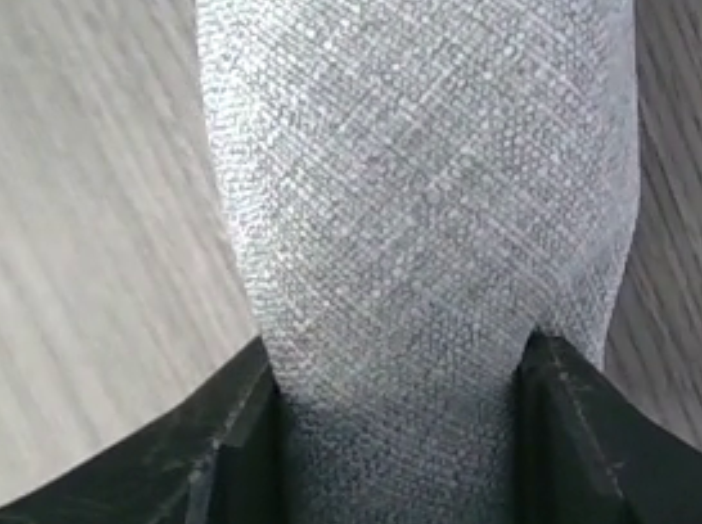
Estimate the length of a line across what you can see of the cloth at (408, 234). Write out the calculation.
Physical size ≈ 4.7 cm
Edge pixels: (236, 246), (633, 219)
Size in pixels = √((633 - 236)² + (246 - 219)²) = 398 px
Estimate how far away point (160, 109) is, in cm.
15.5
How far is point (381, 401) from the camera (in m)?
0.114
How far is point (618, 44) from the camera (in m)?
0.114
